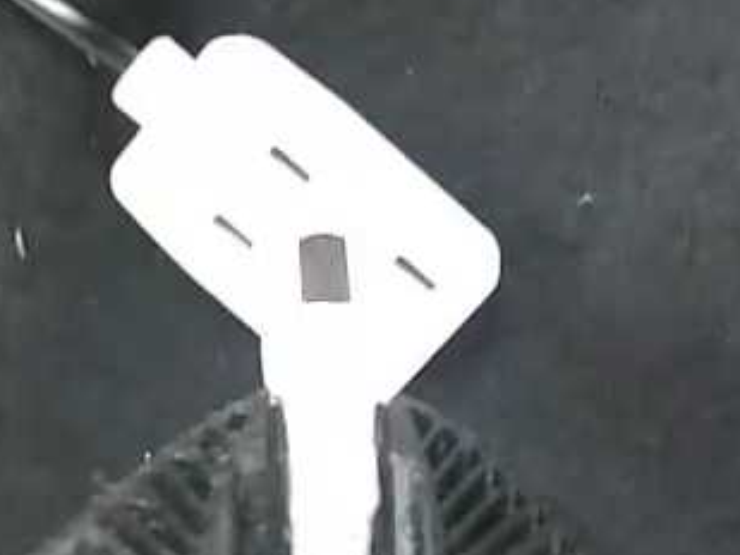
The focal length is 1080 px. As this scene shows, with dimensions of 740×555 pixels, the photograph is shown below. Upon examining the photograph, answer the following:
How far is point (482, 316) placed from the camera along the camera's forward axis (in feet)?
0.53

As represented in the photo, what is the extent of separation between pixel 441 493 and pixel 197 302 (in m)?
0.06

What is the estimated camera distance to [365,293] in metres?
0.13

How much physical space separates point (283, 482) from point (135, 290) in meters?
0.05

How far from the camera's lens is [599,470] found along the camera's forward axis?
0.17 metres

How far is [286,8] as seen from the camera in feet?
0.50

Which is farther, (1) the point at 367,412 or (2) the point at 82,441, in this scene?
(2) the point at 82,441

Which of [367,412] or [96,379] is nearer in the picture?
[367,412]

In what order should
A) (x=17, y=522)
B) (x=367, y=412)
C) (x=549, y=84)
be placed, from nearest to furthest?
(x=367, y=412) < (x=549, y=84) < (x=17, y=522)

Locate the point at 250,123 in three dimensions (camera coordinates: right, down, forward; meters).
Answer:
(-0.015, -0.020, 0.140)

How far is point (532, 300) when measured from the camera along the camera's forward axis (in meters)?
0.16

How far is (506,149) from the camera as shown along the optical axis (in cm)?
15.5

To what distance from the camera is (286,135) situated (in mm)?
139

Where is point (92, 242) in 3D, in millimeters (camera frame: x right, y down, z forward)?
(-41, -5, 164)

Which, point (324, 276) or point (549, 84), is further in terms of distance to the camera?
point (549, 84)

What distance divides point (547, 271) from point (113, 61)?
6.9 cm

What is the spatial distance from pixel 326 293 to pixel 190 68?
38mm

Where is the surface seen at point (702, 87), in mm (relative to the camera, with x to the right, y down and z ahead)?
(46, -26, 150)

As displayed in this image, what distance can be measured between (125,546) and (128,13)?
0.271 feet

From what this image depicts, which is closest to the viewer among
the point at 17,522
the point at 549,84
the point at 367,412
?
the point at 367,412

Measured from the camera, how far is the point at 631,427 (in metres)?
0.16

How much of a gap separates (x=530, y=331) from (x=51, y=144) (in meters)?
0.08

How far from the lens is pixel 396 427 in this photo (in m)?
0.12
